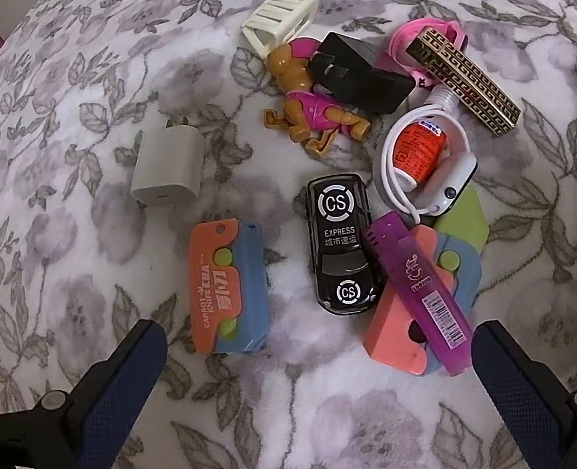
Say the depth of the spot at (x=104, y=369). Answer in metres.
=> 0.080 m
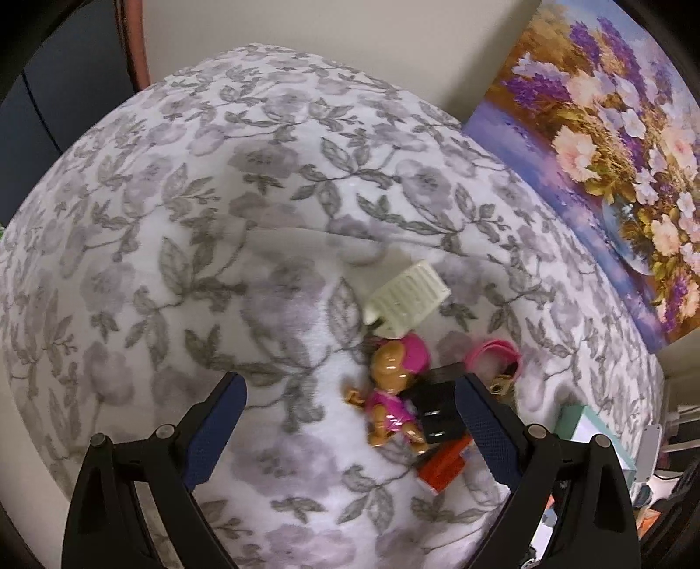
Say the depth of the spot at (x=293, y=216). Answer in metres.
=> 0.215 m
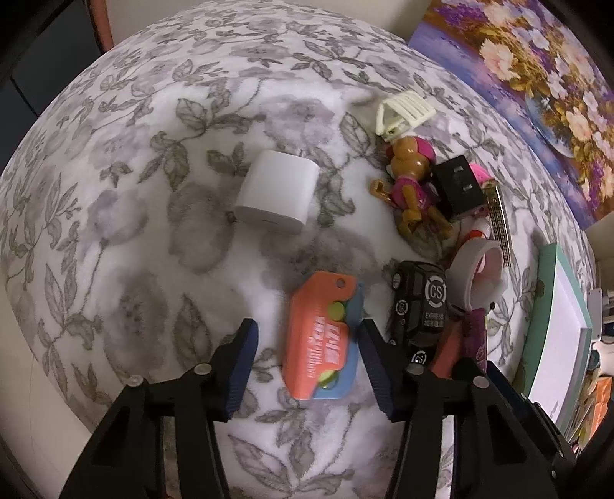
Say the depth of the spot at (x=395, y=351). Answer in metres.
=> 0.088 m
